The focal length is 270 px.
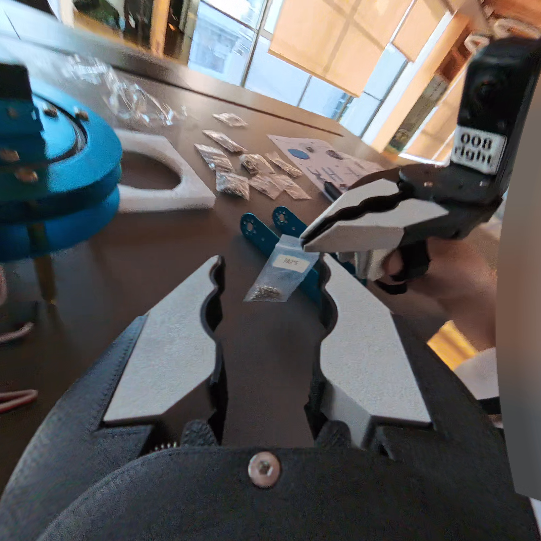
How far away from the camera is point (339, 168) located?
1.830 ft

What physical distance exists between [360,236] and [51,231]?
165mm

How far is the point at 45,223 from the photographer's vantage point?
4.72 inches

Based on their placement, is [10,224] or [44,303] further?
[44,303]

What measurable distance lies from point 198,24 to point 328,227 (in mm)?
4156

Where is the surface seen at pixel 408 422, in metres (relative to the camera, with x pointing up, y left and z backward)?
(-0.035, -0.032, -0.059)

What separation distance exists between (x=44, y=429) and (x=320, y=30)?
5.015m

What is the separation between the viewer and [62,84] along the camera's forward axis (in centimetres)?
33.1

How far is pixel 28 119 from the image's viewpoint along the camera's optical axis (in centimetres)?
11.7

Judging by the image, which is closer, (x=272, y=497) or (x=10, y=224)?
(x=272, y=497)

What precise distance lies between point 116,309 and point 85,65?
421 millimetres

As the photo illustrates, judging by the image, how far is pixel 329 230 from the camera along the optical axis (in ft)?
0.575

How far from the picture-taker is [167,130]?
36.7 cm

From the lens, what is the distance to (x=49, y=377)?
0.125m

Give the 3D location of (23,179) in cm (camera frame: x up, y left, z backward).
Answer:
(3.3, 9.0, -10.2)

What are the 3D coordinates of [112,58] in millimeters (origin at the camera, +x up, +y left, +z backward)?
(359, 266, -478)

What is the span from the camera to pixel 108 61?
18.10 inches

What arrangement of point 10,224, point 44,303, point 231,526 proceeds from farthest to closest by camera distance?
point 44,303, point 10,224, point 231,526

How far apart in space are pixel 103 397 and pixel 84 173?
98mm

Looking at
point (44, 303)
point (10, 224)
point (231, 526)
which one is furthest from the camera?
point (44, 303)

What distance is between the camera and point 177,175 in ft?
0.979

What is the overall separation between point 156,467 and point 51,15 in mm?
2950

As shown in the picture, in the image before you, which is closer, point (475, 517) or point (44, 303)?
point (475, 517)
